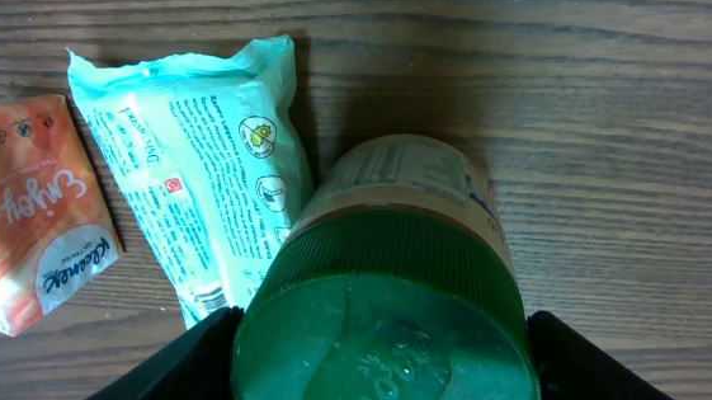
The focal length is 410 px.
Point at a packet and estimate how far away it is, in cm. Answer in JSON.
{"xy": [184, 112], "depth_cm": 12.5}
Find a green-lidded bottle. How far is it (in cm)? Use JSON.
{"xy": [382, 329], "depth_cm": 7.9}
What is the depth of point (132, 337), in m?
0.208
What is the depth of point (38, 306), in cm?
14.5
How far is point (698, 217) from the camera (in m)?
0.148
